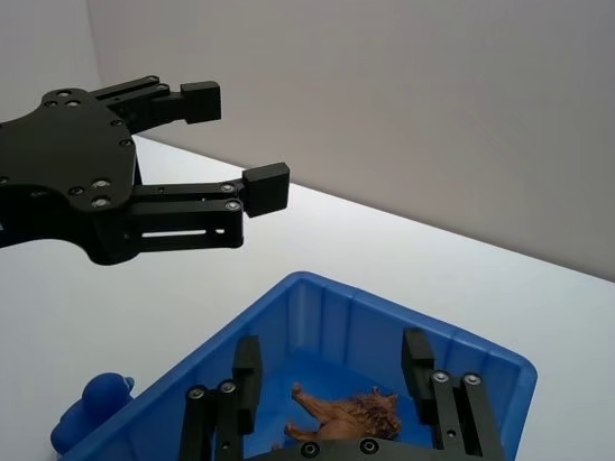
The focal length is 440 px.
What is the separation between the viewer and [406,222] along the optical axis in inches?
22.26

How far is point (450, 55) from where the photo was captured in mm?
480

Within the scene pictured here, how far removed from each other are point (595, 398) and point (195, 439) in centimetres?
33.6

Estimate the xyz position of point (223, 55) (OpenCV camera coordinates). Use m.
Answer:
(-0.121, -0.254, 0.644)

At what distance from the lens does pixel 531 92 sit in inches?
17.72

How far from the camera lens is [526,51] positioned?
1.440 ft

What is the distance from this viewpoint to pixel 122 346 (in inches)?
14.75

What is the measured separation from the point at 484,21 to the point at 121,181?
43.4cm

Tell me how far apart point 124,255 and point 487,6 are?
0.447 m

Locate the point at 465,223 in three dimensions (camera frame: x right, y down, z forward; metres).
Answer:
(0.197, -0.008, 0.546)

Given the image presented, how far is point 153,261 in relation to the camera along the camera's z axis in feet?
1.564

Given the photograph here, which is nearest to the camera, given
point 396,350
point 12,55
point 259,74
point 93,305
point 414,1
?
point 396,350

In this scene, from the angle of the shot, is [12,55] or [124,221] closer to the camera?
[124,221]

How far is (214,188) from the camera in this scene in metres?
0.164

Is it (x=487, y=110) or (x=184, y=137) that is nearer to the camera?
(x=487, y=110)

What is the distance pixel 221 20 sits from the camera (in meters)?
0.622

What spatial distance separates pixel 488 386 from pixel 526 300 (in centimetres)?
19.3

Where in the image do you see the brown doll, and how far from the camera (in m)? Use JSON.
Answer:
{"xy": [350, 416], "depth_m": 0.272}
